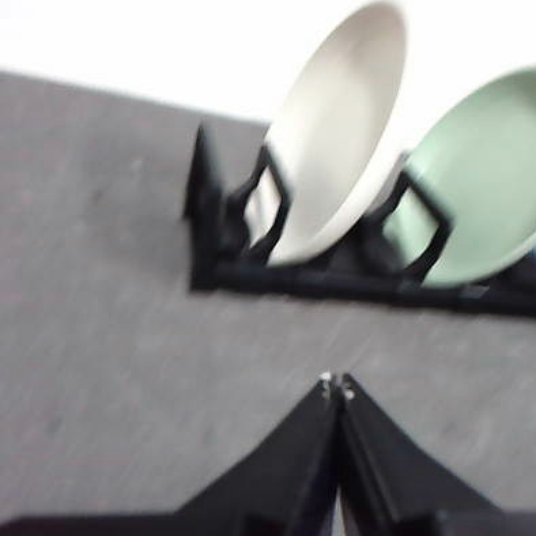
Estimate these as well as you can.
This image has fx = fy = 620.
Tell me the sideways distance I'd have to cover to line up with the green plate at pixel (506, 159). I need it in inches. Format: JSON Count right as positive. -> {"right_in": 5.6}
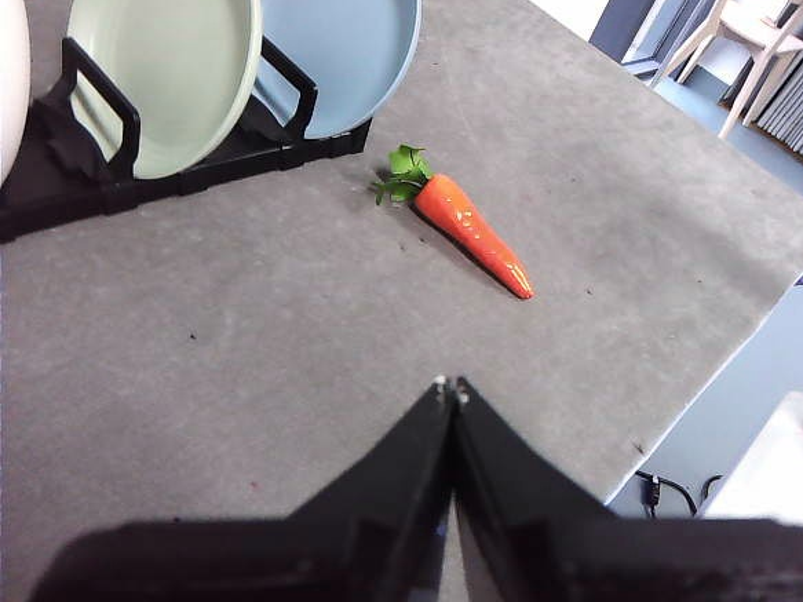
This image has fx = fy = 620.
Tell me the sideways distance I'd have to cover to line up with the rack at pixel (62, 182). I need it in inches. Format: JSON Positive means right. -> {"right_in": -11.0}
